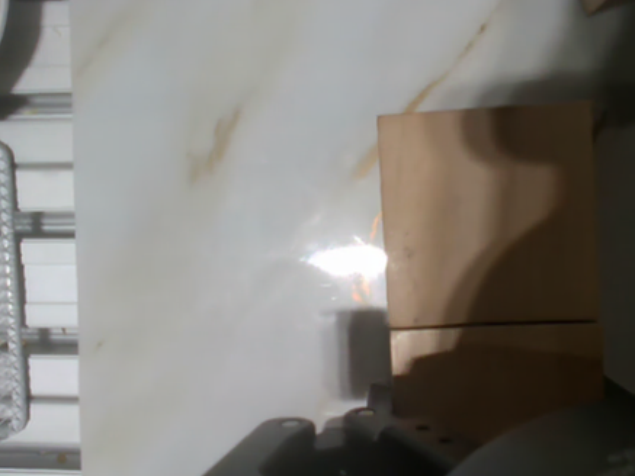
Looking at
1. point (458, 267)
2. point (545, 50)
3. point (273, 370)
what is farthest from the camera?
point (273, 370)

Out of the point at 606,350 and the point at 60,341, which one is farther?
the point at 60,341

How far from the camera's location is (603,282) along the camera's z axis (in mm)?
230

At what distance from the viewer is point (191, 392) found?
256 millimetres

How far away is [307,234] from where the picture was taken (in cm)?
24.6

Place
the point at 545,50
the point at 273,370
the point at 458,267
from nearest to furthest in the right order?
the point at 458,267 < the point at 545,50 < the point at 273,370

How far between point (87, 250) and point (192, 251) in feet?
0.133

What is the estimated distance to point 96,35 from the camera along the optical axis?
0.254 metres

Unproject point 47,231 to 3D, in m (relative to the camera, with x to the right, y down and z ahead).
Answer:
(-0.103, -0.002, 0.262)

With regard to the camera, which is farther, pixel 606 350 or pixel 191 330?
pixel 191 330

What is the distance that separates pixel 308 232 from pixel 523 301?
0.093 metres

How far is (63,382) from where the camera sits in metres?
0.264

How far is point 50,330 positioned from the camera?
0.264 metres

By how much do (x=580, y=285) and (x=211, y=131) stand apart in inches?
5.66

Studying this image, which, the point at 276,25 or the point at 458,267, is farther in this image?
the point at 276,25

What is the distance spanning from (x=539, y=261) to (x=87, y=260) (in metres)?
0.170

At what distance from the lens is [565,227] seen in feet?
0.575

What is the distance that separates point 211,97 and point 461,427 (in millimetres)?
148

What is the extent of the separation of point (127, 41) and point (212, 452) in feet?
0.519

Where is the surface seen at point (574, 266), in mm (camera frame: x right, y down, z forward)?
(71, 8, 175)

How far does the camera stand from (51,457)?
266 millimetres

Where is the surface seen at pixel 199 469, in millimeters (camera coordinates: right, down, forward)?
(-45, 89, 257)

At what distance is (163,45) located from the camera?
251 millimetres
